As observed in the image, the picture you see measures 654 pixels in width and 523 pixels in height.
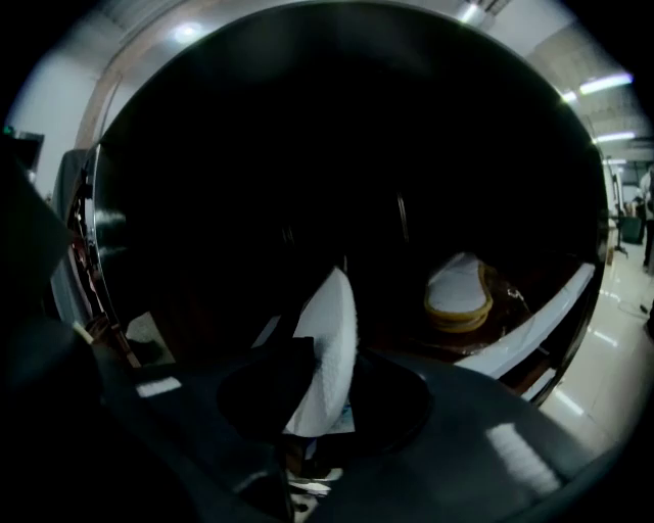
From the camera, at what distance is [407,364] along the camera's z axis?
2.10 inches

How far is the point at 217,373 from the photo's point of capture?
4.0cm
